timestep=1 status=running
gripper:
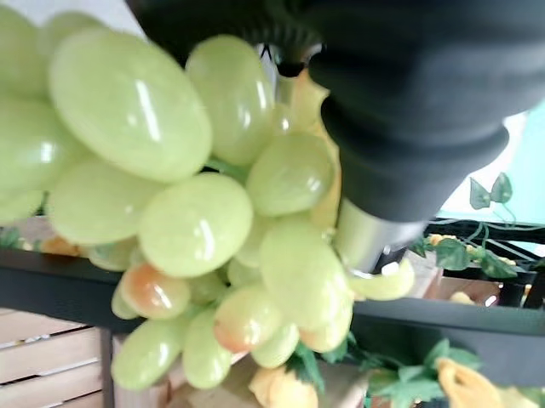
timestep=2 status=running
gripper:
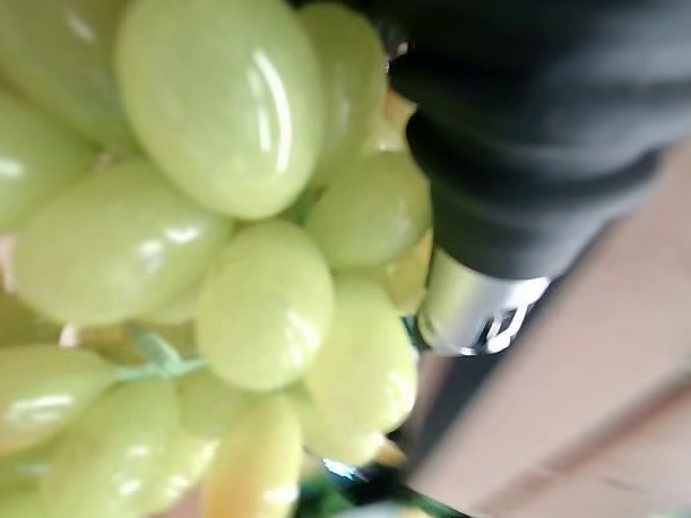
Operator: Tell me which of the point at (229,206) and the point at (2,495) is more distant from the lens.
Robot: The point at (2,495) is further away.
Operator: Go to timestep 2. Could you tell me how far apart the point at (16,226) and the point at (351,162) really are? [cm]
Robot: Approximately 7.0 cm.
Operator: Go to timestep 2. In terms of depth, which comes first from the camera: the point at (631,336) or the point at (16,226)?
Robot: the point at (16,226)
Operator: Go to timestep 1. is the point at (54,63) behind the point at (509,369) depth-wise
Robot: no
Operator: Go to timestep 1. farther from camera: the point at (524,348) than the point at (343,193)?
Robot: yes
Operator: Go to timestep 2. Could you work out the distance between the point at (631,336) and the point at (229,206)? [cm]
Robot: Roughly 19.2 cm.
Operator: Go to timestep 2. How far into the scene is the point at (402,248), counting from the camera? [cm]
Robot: Approximately 8.3 cm.
